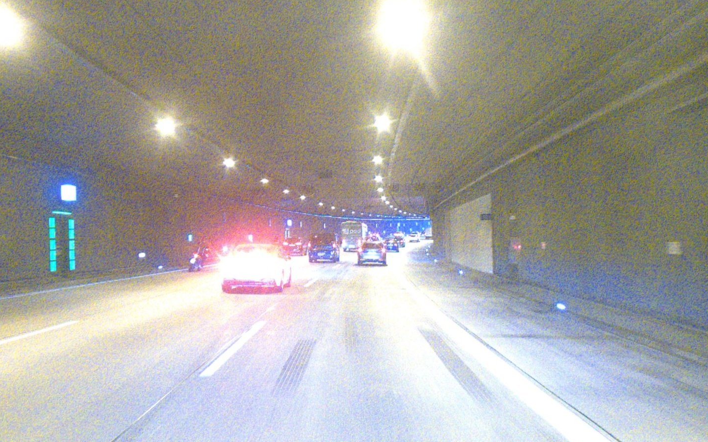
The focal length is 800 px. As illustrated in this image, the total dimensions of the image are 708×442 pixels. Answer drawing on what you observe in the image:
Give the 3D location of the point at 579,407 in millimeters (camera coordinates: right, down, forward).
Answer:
(2132, 1683, 7486)

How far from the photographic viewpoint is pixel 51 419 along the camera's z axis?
6819 millimetres

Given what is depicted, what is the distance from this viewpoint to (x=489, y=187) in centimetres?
3425

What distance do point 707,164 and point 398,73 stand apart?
7.67 m

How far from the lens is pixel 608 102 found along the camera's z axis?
53.6 ft

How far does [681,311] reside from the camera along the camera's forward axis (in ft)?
45.0

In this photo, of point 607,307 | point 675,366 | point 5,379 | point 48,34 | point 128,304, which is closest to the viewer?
point 5,379

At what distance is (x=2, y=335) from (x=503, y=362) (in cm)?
784

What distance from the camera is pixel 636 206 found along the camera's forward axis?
15864mm

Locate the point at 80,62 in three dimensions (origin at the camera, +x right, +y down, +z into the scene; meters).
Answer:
(-5.31, -2.93, 15.65)

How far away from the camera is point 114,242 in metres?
34.3

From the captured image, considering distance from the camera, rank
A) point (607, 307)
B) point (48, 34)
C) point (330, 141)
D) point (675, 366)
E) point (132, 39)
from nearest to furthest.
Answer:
point (675, 366)
point (48, 34)
point (132, 39)
point (607, 307)
point (330, 141)

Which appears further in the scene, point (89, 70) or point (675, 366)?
point (89, 70)

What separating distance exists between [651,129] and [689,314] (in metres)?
3.49

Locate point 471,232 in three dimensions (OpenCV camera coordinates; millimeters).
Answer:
(6005, 548, 40866)

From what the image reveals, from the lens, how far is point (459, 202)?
4681 cm

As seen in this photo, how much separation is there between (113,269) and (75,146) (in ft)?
23.5

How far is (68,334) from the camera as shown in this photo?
12673 mm

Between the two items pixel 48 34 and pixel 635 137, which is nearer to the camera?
pixel 48 34

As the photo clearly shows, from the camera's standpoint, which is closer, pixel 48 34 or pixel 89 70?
pixel 48 34

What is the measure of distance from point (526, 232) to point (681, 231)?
12820 mm

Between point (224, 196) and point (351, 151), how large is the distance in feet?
86.6

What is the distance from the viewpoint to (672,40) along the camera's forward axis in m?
12.4
